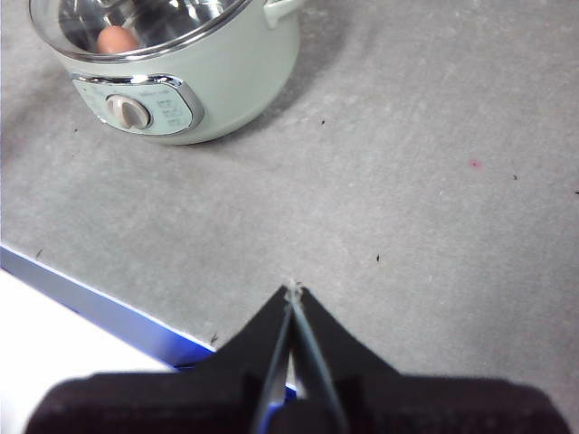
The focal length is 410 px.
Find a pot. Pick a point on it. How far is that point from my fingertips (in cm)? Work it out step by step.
Where the fingertips would meet: at (296, 294), depth ≈ 13.4 cm
Pot: at (173, 73), depth ≈ 34.2 cm
Ahead = object depth − fingertip depth = 34.2 − 13.4 = 20.8 cm
Right of the fingertips ≈ -10.3 cm
Down from the fingertips ≈ -14.5 cm
Straight-line distance = √(ahead² + right² + down²) = √(20.8² + (-10.3)² + (-14.5)²) = 27.4 cm
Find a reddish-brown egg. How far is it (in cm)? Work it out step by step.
Location: (116, 38)
Opposite edges: (98, 39), (136, 39)
Span in pixels = 136 − 98 = 38 px
Actual span ≈ 3.8 cm
Depth = focal length × actual span ÷ span in pixels = 410 × 3.8 ÷ 38 = 41.0 cm
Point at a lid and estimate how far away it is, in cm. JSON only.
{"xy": [137, 27], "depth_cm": 44.6}
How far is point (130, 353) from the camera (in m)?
0.36
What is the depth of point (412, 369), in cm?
32.0
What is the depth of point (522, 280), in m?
0.34
